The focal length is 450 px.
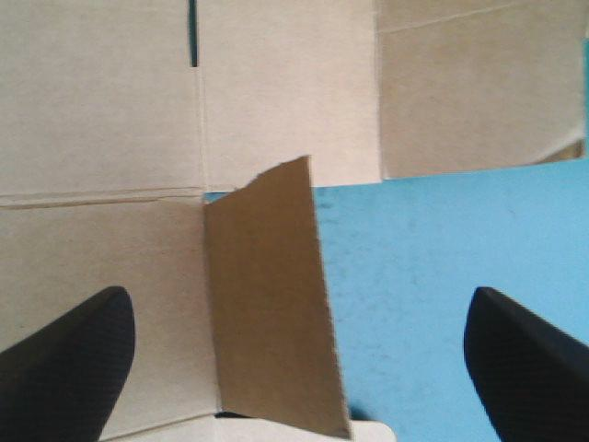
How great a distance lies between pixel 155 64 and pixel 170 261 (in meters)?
0.091

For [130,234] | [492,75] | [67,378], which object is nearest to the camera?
[67,378]

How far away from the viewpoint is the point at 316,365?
148 millimetres

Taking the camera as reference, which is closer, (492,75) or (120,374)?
(120,374)

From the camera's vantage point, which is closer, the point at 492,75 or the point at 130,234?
the point at 130,234

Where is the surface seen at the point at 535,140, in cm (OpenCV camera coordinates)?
(12.2, -3.0, 23.2)

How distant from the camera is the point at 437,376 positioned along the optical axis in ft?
0.919

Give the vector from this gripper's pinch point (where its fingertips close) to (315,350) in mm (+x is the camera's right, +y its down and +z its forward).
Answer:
(6, 17, 26)

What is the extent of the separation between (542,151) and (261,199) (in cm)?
15.1

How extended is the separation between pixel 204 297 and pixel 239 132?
8.3 cm

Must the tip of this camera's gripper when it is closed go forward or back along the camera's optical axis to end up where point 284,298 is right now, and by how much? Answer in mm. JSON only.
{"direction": "forward", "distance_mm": 39}

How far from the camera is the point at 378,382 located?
26.2 cm

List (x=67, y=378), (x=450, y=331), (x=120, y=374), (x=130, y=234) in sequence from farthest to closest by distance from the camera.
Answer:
(x=450, y=331) > (x=130, y=234) > (x=120, y=374) > (x=67, y=378)

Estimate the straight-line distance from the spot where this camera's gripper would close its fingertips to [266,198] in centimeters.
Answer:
5.9

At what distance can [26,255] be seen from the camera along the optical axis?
18.8 cm

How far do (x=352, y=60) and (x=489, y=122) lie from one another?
3.19 inches

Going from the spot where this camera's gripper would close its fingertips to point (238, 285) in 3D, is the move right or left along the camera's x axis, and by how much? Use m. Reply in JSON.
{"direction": "left", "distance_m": 0.024}

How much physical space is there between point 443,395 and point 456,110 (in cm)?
17.2

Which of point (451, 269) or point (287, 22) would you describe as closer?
point (287, 22)

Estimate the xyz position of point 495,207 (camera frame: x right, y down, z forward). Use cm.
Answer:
(13.5, 0.5, 30.6)

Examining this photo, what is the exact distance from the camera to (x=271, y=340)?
17.0cm

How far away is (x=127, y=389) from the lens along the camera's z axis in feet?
0.668

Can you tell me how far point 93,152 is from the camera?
19.9cm

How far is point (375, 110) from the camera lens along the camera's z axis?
26.4 cm

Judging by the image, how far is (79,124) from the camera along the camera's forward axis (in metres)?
0.196

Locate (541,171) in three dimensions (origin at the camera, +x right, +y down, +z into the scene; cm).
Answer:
(17.7, -2.0, 32.7)

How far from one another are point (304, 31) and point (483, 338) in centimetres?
18.7
